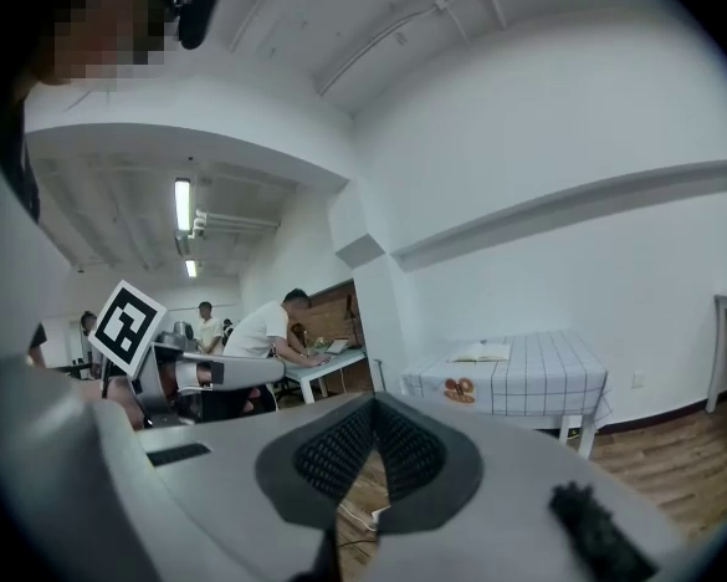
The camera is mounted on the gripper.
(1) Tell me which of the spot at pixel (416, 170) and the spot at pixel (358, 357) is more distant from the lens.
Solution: The spot at pixel (358, 357) sits farther back.
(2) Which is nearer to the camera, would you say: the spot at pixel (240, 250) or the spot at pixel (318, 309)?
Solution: The spot at pixel (318, 309) sits closer.
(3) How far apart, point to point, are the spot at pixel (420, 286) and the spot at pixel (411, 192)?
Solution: Close to 0.69 metres.
